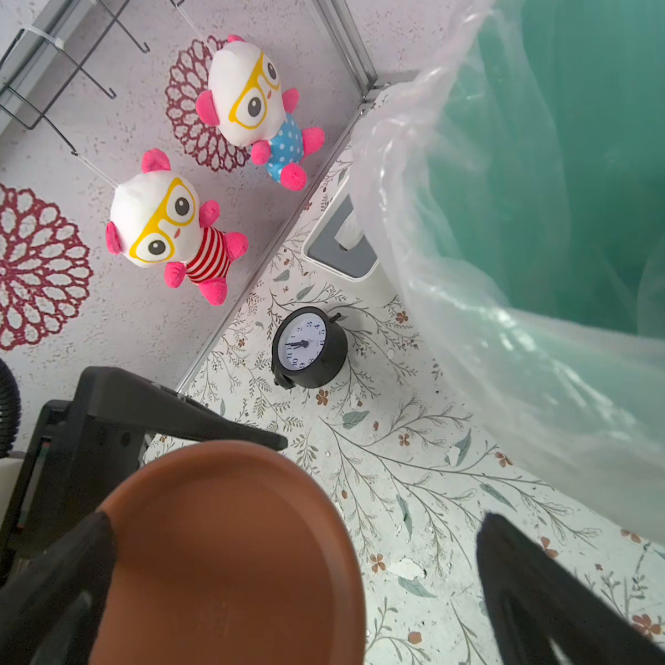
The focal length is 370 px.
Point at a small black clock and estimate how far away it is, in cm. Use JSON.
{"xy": [310, 347], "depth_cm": 43.9}
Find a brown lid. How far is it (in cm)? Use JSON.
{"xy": [236, 576], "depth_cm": 9.8}
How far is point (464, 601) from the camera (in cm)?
28.4
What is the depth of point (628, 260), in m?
0.260
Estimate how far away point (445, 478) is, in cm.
32.7
